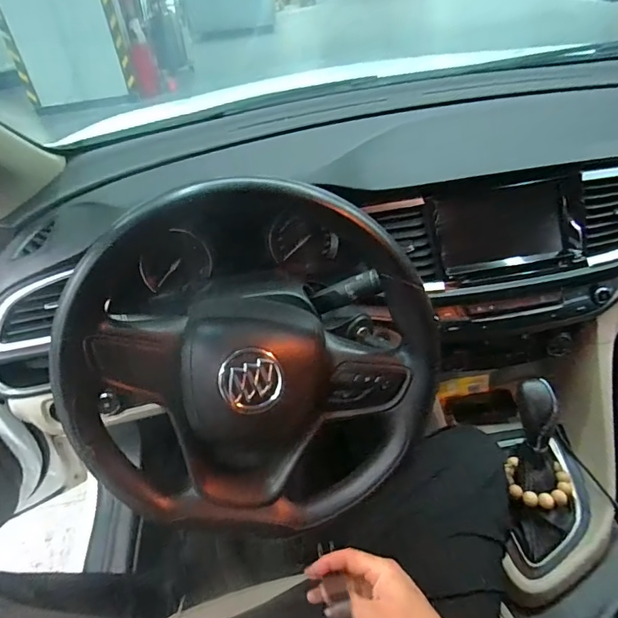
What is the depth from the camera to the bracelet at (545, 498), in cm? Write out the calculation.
Edge pixels: (508, 484), (572, 484)
Actual size across the line of sight ≈ 9.1 cm
Apparent size = 572 - 508 = 64 px
Focal length ≈ 470 px
Distance from the camera = focal length * actual size / apparent size = 470 * 9.1 / 64 = 66.8 cm
